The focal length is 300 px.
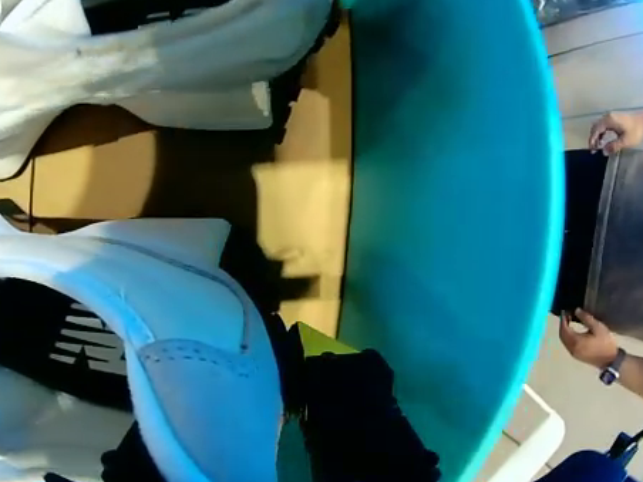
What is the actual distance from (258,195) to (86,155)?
0.364ft

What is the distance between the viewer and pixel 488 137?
8.6cm

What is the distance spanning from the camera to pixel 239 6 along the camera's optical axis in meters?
0.067

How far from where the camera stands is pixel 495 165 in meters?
0.084

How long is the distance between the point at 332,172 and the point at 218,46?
0.113m

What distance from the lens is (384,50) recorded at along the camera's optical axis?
141 mm

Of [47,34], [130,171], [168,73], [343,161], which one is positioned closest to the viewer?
[47,34]

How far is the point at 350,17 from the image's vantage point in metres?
0.172

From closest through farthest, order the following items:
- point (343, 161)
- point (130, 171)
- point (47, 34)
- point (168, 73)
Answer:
point (47, 34) < point (168, 73) < point (130, 171) < point (343, 161)

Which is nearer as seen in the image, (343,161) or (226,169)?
(226,169)

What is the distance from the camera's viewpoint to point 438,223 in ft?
0.373

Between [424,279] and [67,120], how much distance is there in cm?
21.7

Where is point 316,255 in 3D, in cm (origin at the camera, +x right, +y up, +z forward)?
(-0.3, -0.9, 18.7)

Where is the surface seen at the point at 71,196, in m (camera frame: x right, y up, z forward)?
(-0.148, 0.023, 0.133)

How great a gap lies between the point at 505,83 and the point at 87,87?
5.64 inches

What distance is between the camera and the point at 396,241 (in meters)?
0.143

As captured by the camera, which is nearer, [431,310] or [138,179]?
[431,310]

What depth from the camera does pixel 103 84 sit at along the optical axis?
75 millimetres

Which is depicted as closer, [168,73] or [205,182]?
[168,73]

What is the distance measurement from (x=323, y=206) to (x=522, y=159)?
12.7 centimetres

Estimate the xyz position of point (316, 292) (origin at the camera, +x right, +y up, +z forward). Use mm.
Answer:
(-3, -33, 191)

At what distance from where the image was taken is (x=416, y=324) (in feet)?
0.406

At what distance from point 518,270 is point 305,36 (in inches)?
4.38
